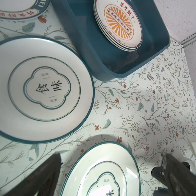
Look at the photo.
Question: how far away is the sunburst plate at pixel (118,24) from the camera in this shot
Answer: I'd estimate 325 millimetres.

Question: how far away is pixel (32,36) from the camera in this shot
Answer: I'd estimate 214 millimetres.

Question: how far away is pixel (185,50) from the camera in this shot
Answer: I'd estimate 641 millimetres.

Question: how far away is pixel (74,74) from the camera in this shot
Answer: I'd estimate 248 millimetres.

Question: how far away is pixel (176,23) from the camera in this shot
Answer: I'd estimate 514 millimetres.

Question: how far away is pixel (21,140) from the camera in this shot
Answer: I'd estimate 177 millimetres.

